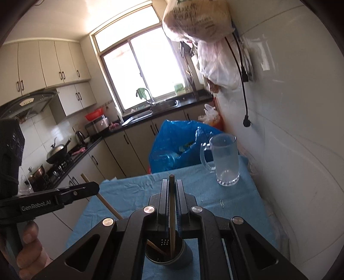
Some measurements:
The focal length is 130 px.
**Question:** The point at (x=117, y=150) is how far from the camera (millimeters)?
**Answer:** approx. 1658 millimetres

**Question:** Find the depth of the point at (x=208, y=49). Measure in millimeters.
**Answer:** approx. 423 millimetres

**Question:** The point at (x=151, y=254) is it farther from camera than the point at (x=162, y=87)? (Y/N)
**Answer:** N

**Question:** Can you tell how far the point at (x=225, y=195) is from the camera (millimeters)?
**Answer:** approx. 358 millimetres

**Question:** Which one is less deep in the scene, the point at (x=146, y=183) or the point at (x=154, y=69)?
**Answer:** the point at (x=146, y=183)

